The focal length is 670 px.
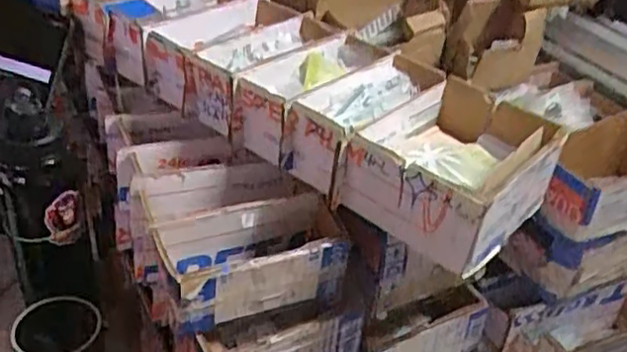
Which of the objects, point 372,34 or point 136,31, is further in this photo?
point 372,34

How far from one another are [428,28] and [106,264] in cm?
46.6

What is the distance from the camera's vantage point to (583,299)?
0.75m

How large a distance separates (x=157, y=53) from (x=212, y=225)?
0.719ft

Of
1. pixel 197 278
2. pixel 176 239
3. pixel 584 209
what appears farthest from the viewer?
pixel 584 209

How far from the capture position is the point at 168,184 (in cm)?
60.5

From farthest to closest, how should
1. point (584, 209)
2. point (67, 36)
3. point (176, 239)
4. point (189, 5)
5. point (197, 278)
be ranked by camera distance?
point (67, 36) > point (189, 5) > point (584, 209) > point (176, 239) > point (197, 278)

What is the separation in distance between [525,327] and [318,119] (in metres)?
0.35

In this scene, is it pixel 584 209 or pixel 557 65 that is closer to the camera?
pixel 584 209

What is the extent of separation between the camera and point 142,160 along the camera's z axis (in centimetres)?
65.4

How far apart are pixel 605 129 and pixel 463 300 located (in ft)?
0.82

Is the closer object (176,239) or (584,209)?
(176,239)

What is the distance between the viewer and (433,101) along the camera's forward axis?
64.7 centimetres

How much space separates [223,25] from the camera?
78.9cm

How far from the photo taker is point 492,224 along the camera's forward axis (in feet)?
1.73

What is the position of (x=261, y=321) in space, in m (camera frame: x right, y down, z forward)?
(-0.046, 0.128, 0.590)

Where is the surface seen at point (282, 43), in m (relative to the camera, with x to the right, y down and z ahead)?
(-0.034, -0.146, 0.739)

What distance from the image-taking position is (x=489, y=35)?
0.77 m

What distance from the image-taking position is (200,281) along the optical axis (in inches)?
20.28

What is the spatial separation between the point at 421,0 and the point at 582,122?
0.25m

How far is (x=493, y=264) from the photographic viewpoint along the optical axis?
0.74 m

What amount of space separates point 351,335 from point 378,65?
0.26 metres

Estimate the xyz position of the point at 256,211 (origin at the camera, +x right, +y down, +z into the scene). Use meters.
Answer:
(-0.050, 0.031, 0.595)
